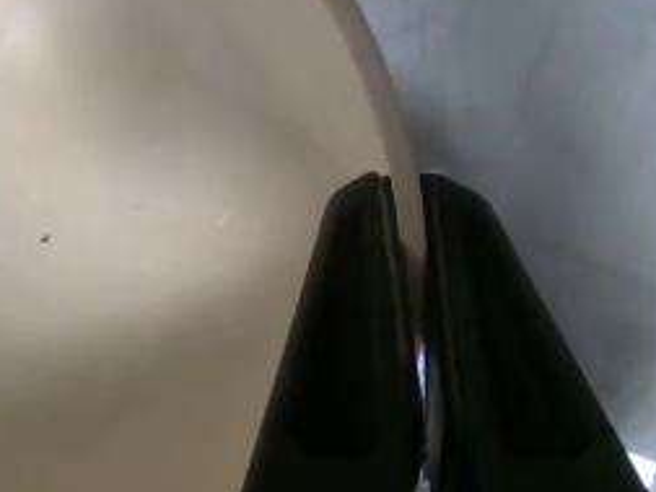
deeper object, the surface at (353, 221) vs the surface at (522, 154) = surface at (522, 154)
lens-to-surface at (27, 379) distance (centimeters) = 17
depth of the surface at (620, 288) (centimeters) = 66
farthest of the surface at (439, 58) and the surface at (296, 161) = surface at (439, 58)
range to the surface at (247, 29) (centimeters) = 14
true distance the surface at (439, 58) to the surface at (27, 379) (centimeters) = 53
